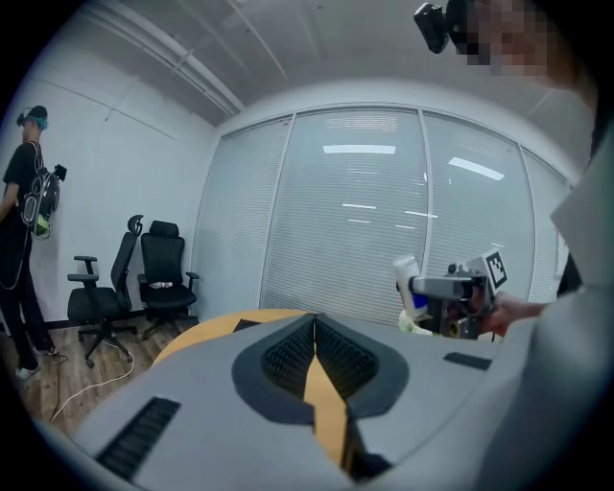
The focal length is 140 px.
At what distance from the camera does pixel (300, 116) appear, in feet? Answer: 4
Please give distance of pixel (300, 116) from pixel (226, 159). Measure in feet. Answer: 3
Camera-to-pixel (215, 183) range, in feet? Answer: 5
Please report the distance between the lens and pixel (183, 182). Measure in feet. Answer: 4
